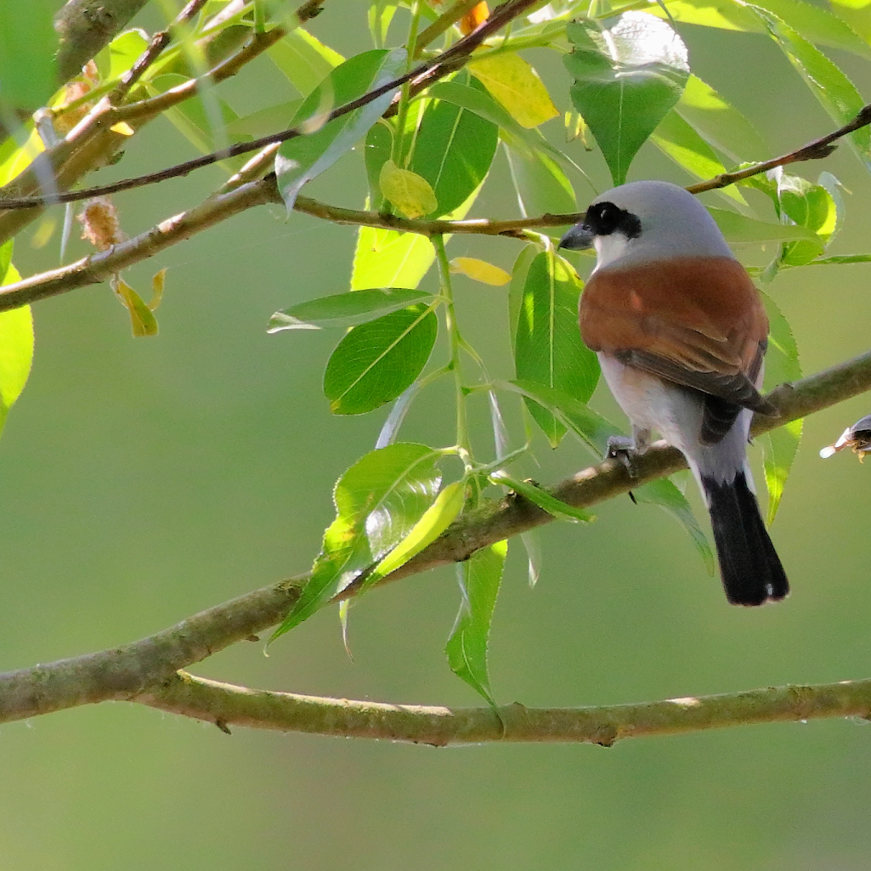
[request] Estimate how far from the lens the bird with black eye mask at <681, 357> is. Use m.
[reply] approximately 0.66 m
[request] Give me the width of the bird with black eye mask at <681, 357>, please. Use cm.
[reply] approximately 6 cm
